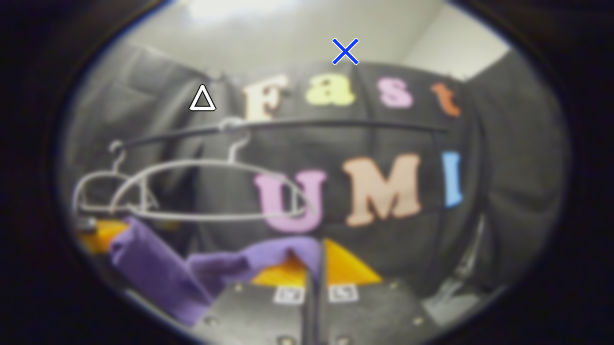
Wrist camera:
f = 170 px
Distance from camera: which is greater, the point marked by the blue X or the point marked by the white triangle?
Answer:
The point marked by the blue X
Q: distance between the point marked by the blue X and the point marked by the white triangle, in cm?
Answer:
Roughly 134.4 cm
